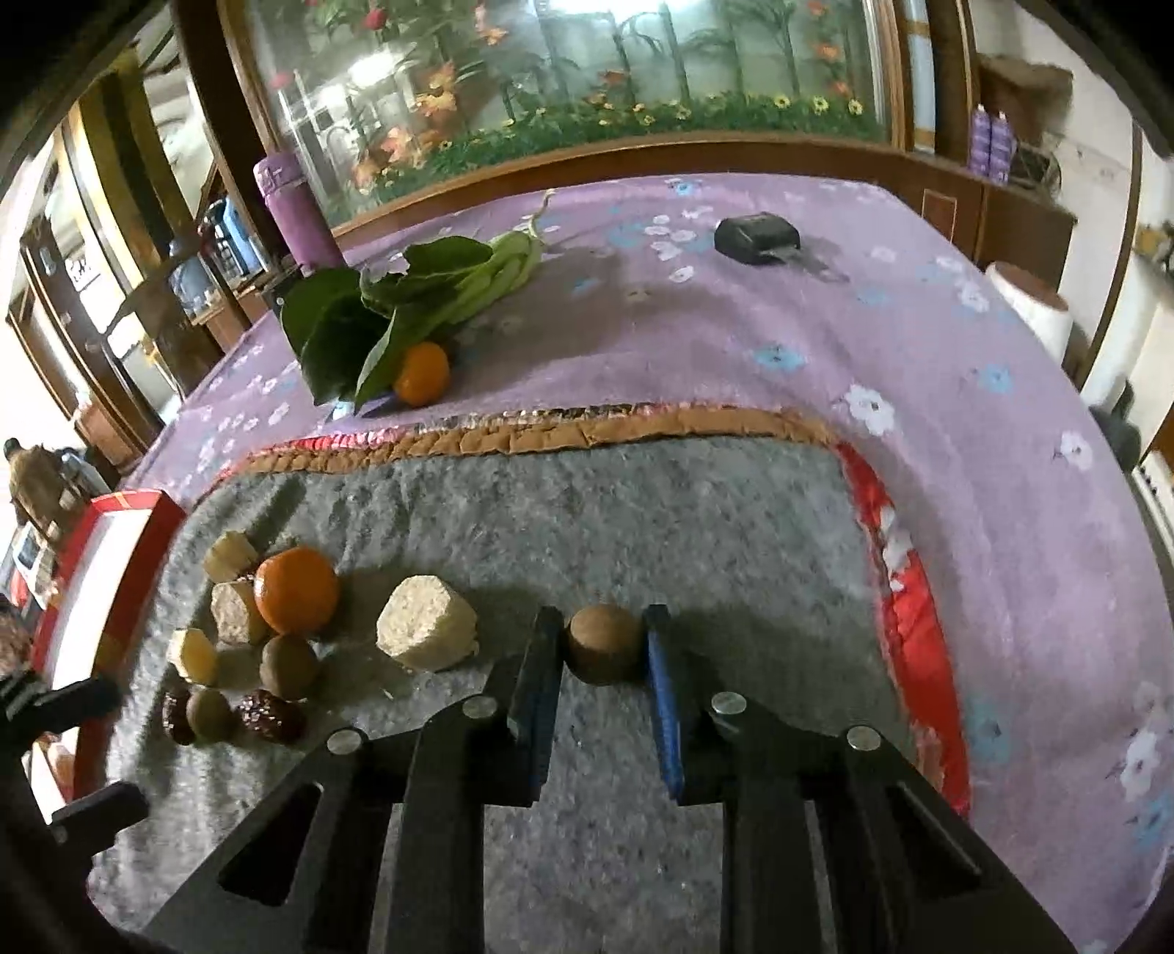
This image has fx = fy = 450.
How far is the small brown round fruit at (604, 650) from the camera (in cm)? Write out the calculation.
Physical size ≈ 2.1 cm
Endpoints: (604, 603), (604, 685)
Size in the image = 685 - 603 = 82 px
Depth = focal length × physical size / size in the image = 450 × 2.1 / 82 = 11.5 cm
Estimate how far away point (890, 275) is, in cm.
22.8
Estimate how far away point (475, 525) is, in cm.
16.1
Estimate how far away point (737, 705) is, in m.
0.077
